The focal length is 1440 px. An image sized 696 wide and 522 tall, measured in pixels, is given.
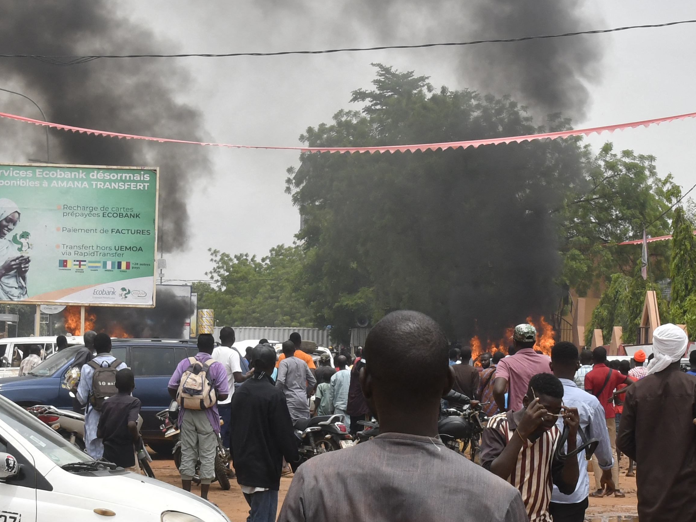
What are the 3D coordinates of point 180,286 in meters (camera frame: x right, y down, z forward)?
(-5.31, 0.80, 45.89)

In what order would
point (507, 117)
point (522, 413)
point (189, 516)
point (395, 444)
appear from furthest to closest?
1. point (507, 117)
2. point (189, 516)
3. point (522, 413)
4. point (395, 444)

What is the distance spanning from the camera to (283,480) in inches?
857

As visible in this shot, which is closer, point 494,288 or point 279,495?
point 279,495

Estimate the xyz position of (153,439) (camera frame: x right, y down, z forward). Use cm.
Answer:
(-262, 240, 1942)

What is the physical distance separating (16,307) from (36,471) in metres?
28.0

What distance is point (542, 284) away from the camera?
4162cm

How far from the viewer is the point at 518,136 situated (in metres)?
23.7

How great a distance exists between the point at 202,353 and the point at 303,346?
10.7 m

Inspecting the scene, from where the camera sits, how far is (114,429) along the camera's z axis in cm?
1351

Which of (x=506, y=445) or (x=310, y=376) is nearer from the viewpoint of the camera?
(x=506, y=445)

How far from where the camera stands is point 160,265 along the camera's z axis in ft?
133

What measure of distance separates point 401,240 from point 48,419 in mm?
28222

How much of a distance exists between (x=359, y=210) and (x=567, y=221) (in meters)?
7.05

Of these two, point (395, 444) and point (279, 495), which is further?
point (279, 495)

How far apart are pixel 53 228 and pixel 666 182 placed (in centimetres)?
3087

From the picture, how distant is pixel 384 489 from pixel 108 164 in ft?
100

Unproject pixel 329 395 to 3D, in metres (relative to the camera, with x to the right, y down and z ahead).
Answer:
(-0.22, 1.65, 17.73)

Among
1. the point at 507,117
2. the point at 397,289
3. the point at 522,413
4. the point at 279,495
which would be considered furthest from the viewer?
the point at 397,289

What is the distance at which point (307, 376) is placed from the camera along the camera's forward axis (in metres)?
18.1

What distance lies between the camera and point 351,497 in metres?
2.63

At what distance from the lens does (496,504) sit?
264 centimetres

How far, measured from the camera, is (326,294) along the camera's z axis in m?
60.3
